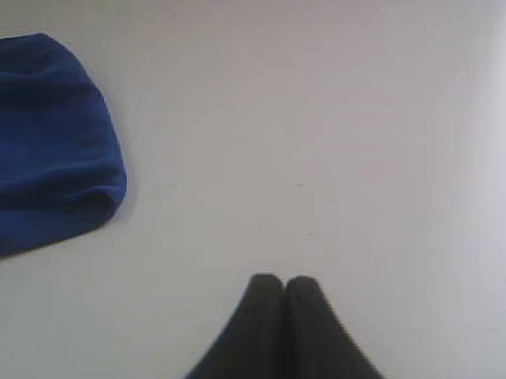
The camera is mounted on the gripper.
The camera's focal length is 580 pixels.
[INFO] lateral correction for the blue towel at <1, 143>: Left.
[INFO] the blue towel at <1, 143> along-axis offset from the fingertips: 30.3 centimeters.
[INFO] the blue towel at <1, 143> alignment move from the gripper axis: Left 19.8 centimeters, down 6.1 centimeters.
